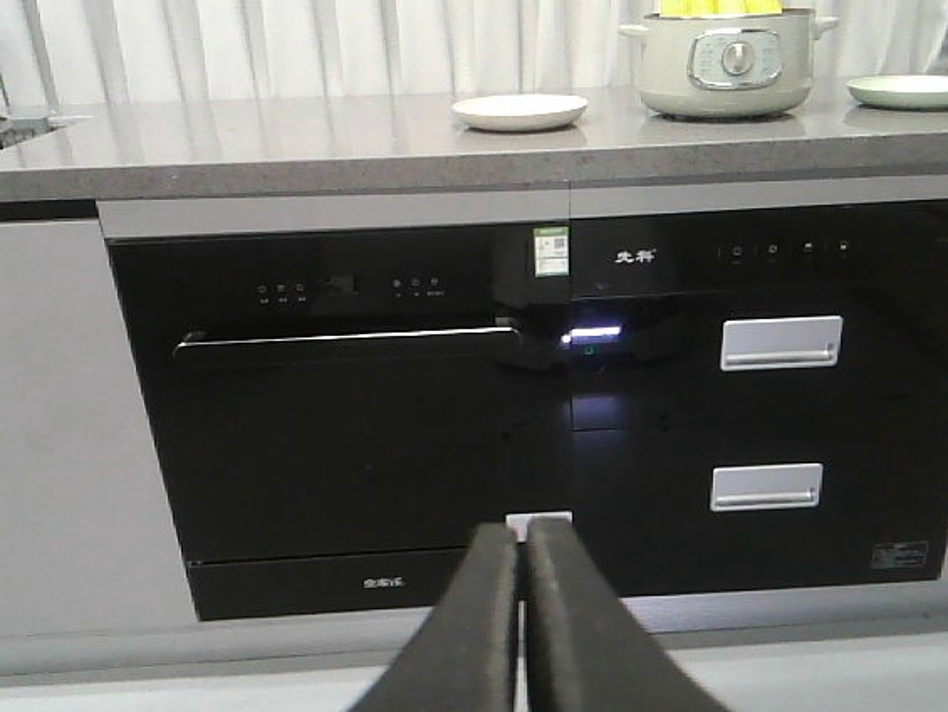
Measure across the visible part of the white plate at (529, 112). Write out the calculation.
True size ≈ 17.8 cm
Edges: (453, 112), (583, 112)
Size in the image = 583 - 453 = 130 px
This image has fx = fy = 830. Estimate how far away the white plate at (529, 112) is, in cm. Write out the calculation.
Distance from the camera = focal length · true size / size in the image = 830 · 17.8 / 130 = 113.6 cm
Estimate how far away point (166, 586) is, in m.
1.317
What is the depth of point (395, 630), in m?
1.406
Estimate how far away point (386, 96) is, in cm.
154.9
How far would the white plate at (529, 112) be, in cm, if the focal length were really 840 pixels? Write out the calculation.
Distance from the camera = focal length · true size / size in the image = 840 · 17.8 / 130 = 115.0 cm
